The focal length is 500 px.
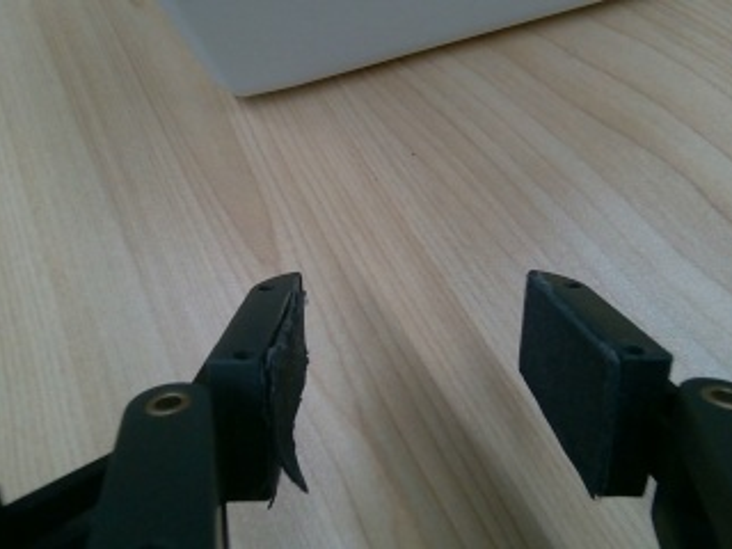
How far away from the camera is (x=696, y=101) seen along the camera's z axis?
138 millimetres

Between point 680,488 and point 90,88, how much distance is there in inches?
8.62

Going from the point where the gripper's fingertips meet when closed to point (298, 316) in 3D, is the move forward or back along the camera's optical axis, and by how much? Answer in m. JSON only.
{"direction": "back", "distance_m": 0.021}

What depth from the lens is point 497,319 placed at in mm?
125

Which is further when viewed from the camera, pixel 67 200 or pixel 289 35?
pixel 67 200

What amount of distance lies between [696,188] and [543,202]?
0.039 meters

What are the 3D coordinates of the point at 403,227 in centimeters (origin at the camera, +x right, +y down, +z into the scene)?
(1.1, -1.3, 14.0)

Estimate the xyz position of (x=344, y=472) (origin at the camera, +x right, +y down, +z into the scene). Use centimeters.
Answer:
(-0.5, 4.7, 11.7)

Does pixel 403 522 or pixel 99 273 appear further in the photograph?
pixel 99 273

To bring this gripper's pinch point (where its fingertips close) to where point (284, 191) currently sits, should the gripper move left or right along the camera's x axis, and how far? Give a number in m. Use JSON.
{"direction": "left", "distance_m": 0.035}

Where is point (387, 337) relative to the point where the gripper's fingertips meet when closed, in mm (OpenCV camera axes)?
(-5, 10, 16)

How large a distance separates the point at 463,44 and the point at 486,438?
12.3 cm

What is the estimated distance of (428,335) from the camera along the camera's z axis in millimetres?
127

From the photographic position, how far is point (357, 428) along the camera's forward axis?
12.1cm

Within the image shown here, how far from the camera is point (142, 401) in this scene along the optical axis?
0.216ft

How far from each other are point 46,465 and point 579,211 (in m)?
0.158

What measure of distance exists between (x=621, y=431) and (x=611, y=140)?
98 mm

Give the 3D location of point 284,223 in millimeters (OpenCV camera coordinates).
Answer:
(-24, -15, 149)

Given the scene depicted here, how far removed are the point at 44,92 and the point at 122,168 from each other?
2.40 inches

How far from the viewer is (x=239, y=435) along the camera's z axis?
0.071 meters

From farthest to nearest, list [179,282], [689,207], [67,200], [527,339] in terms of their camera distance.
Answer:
[67,200], [179,282], [689,207], [527,339]

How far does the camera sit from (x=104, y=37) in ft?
0.665

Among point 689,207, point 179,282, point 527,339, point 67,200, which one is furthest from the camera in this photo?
point 67,200

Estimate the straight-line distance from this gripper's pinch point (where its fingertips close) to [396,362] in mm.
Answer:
21

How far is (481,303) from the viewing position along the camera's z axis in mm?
127

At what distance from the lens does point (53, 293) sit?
155 mm

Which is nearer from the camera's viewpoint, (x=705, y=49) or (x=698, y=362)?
(x=698, y=362)
